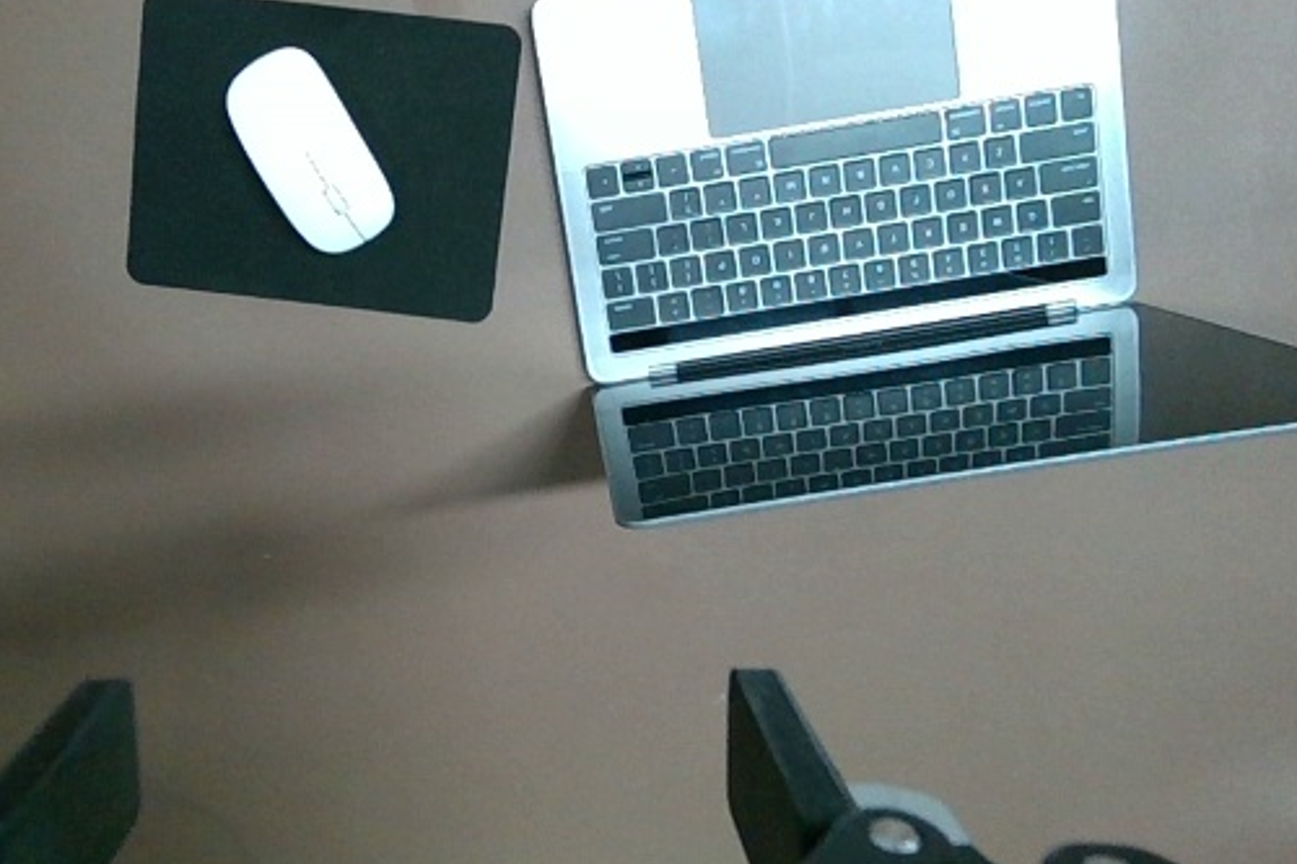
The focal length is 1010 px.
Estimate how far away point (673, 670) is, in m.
0.585
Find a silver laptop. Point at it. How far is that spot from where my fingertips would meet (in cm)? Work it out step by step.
Where the fingertips would meet: at (437, 697), depth ≈ 16.4 cm
Silver laptop: at (831, 151), depth ≈ 53.2 cm
Ahead = object depth - fingertip depth = 53.2 - 16.4 = 36.8 cm
Right of the fingertips ≈ 18.5 cm
Down from the fingertips ≈ -15.0 cm
Total distance = √(ahead² + right² + down²) = √(36.8² + 18.5² + (-15.0)²) = 43.8 cm
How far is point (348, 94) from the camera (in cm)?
54.4
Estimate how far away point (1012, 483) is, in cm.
56.2
